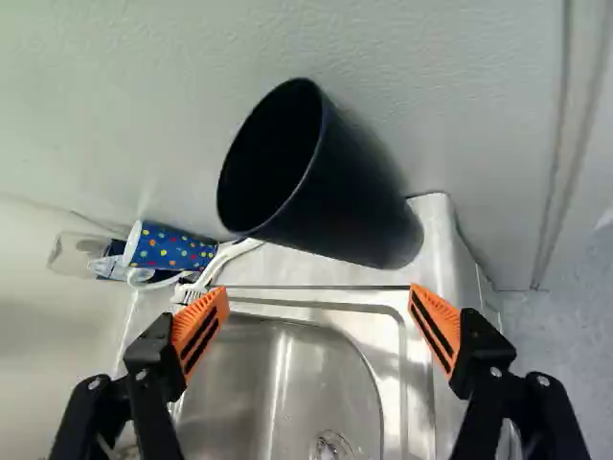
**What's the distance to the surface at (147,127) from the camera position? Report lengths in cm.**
18.2 centimetres.

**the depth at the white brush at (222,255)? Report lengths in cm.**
41.8 centimetres.

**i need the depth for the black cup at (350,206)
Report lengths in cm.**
11.8 centimetres.

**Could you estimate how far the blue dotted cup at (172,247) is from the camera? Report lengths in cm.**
42.8 centimetres.

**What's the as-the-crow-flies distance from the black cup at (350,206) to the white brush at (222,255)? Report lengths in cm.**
35.7 centimetres.

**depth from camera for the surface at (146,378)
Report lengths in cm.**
10.1 centimetres.

